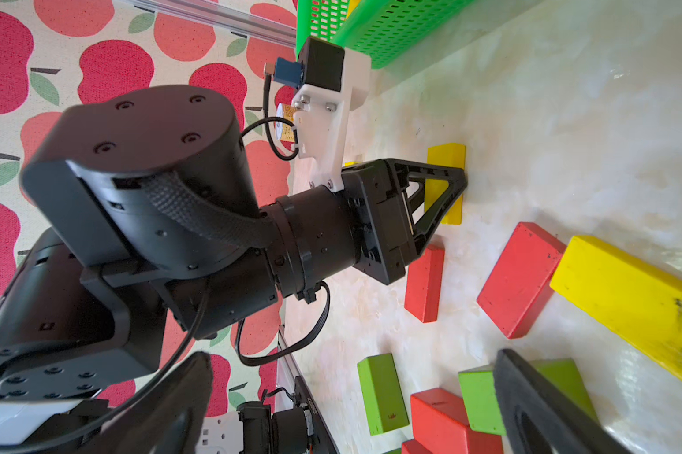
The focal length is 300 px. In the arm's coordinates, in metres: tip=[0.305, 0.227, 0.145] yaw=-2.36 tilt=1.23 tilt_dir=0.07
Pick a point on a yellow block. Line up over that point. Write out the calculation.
Yellow block: at (671, 320)
Going straight down, the gripper lands at: (593, 331)
Error right in the image ≈ 0.036 m
Error up in the image ≈ 0.012 m
Image right, in the arm's axes = (cos(yaw), sin(yaw)) = (cos(-2.36), sin(-2.36)) = (-0.710, -0.704)
Image up, in the arm's axes = (-sin(yaw), cos(yaw)) = (0.704, -0.710)
Move = error right × image right + error up × image up = 0.036 × (-0.710, -0.704) + 0.012 × (0.704, -0.710) = (-0.017, -0.034) m
Target = tip + move = (0.305, 0.227) + (-0.017, -0.034) = (0.288, 0.193) m
Distance to move = √((-0.017)² + (-0.034)²) = 0.038 m
Already lined up (within 0.02 m)? 0.038 ≥ 0.02, so no
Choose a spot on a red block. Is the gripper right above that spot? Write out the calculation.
Red block: at (516, 292)
Going straight down, the gripper lands at: (593, 331)
Error right in the image ≈ -0.031 m
Error up in the image ≈ 0.017 m
Image right, in the arm's axes = (cos(yaw), sin(yaw)) = (cos(-2.36), sin(-2.36)) = (-0.710, -0.704)
Image up, in the arm's axes = (-sin(yaw), cos(yaw)) = (0.704, -0.710)
Move = error right × image right + error up × image up = -0.031 × (-0.710, -0.704) + 0.017 × (0.704, -0.710) = (0.034, 0.010) m
Target = tip + move = (0.305, 0.227) + (0.034, 0.010) = (0.339, 0.237) m
Distance to move = √(0.034² + 0.010²) = 0.035 m
Lined up (within 0.02 m)? 0.035 ≥ 0.02, so no
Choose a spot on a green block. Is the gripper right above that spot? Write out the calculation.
Green block: at (378, 371)
Going straight down, the gripper lands at: (593, 331)
Error right in the image ≈ -0.188 m
Error up in the image ≈ -0.067 m
Image right, in the arm's axes = (cos(yaw), sin(yaw)) = (cos(-2.36), sin(-2.36)) = (-0.710, -0.704)
Image up, in the arm's axes = (-sin(yaw), cos(yaw)) = (0.704, -0.710)
Move = error right × image right + error up × image up = -0.188 × (-0.710, -0.704) + (-0.067) × (0.704, -0.710) = (0.086, 0.180) m
Target = tip + move = (0.305, 0.227) + (0.086, 0.180) = (0.391, 0.407) m
Distance to move = √(0.086² + 0.180²) = 0.199 m
Lined up (within 0.02 m)? 0.199 ≥ 0.02, so no
